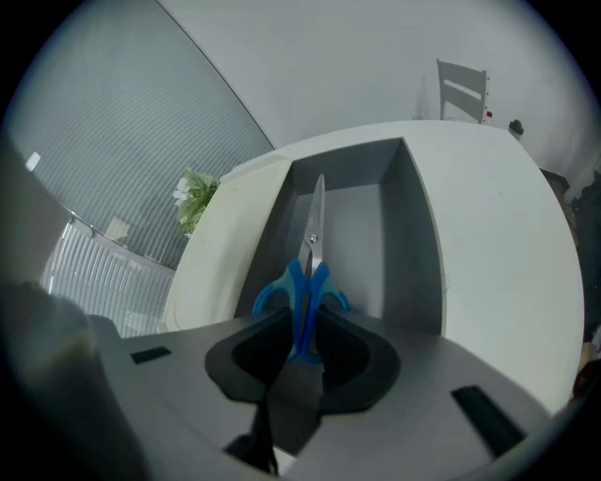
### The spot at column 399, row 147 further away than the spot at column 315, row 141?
no

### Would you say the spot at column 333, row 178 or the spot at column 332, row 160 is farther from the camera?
spot at column 333, row 178

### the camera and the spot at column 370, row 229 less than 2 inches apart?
no

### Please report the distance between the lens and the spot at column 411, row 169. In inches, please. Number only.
3.4

